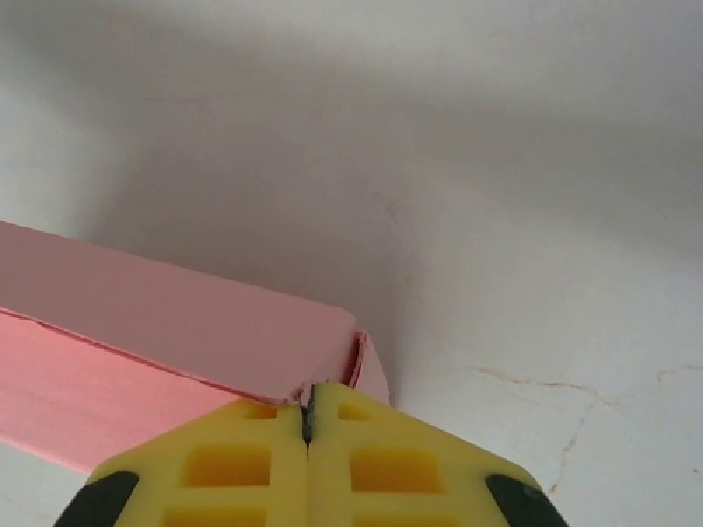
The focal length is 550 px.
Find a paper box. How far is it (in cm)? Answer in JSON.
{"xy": [70, 349], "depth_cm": 10.8}
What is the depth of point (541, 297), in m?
0.182
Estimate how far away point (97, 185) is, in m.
0.240
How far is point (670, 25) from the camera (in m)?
0.171
